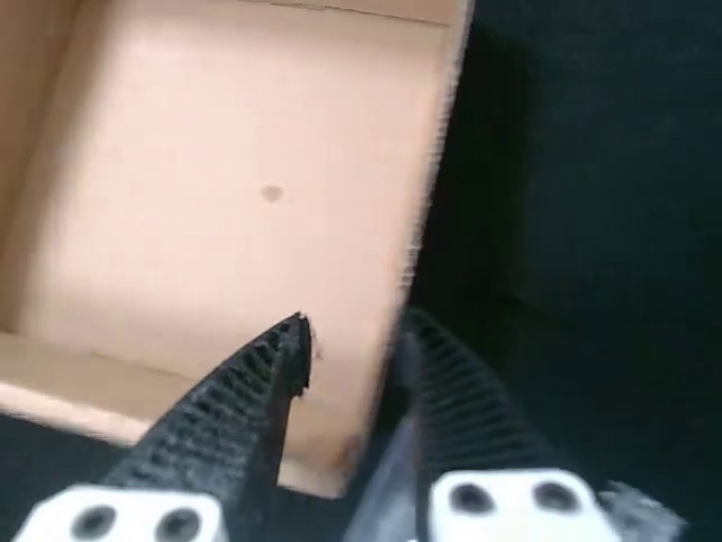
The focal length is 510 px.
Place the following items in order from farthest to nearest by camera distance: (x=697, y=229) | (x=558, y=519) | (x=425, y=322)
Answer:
(x=697, y=229)
(x=425, y=322)
(x=558, y=519)

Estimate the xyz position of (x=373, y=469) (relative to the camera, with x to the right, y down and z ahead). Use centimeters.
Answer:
(0.7, 6.5, 16.6)

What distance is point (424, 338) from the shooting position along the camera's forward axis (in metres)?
0.12

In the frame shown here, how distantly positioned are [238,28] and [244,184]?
2.35 inches

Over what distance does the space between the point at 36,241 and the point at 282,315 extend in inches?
4.01

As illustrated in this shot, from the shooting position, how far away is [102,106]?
0.650ft

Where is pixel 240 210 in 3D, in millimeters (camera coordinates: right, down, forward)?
(-40, -20, 184)

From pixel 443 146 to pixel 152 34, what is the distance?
0.395 ft

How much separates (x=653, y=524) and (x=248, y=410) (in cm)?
12.9

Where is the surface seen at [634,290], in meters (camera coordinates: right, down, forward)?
(0.088, 0.007, 0.161)

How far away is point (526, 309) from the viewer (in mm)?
165

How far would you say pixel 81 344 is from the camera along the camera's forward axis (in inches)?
7.41

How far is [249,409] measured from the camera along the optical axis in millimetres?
100

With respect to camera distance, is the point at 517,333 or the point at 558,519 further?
the point at 517,333

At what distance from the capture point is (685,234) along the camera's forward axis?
0.16m

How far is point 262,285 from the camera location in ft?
0.59

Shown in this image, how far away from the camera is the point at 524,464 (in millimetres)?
83

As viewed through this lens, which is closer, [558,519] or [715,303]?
[558,519]

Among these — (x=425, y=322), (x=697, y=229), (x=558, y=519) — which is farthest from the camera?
(x=697, y=229)

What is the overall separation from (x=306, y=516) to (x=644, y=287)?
0.427 ft

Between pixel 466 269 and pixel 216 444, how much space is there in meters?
0.10

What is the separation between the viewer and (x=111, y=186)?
0.19 m

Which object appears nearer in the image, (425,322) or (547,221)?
(425,322)
